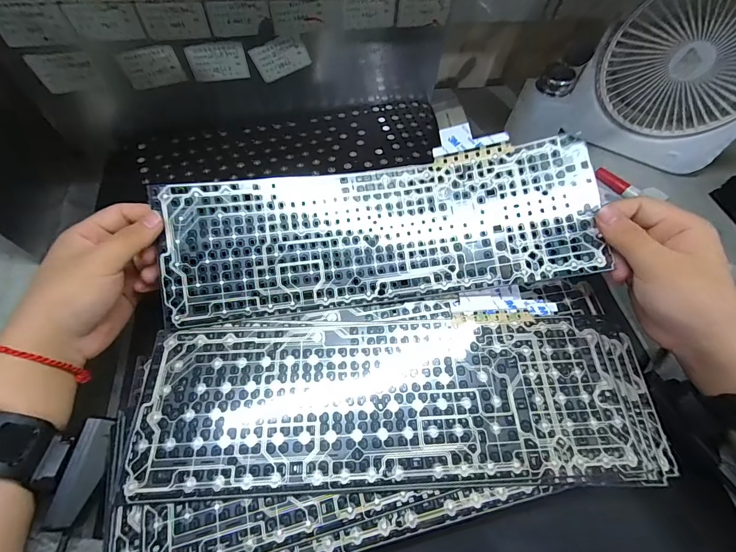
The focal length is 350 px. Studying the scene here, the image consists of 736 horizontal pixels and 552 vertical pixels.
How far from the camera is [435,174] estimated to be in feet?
1.034

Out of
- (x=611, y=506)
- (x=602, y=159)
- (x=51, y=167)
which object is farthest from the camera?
(x=602, y=159)

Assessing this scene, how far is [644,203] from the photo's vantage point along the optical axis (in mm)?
269

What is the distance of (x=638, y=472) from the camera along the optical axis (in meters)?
0.249

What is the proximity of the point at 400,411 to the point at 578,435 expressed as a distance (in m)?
0.134

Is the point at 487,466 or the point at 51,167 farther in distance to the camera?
the point at 51,167

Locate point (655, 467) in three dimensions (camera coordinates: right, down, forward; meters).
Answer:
(0.210, 0.140, 0.253)

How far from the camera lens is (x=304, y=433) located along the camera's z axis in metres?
0.254

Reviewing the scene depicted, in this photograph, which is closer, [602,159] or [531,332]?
[531,332]

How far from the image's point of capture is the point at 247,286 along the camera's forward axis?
29.8cm

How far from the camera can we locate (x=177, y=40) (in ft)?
1.190

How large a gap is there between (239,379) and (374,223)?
17.2 cm

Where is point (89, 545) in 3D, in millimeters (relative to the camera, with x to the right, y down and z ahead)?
(-193, 187, 241)

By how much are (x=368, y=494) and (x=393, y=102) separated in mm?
461

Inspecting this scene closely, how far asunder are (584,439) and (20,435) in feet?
1.260

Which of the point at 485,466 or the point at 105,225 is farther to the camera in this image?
the point at 105,225

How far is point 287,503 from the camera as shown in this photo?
0.236 m

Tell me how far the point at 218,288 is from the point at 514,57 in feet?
1.967

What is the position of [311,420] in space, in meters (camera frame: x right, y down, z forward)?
(-0.042, 0.107, 0.258)

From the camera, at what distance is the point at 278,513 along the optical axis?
23.3 cm

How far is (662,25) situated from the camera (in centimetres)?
37.4

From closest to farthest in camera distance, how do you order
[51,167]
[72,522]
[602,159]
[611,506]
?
[72,522], [611,506], [51,167], [602,159]

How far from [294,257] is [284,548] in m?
0.209
